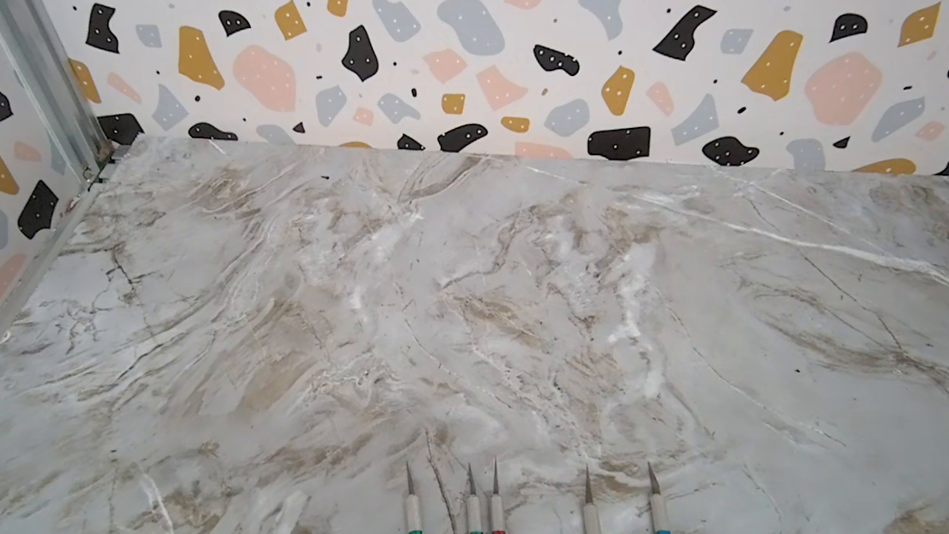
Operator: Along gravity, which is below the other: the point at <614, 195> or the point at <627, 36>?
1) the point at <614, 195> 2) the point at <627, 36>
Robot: 1
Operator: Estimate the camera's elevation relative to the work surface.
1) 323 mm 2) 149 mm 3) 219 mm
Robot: 1
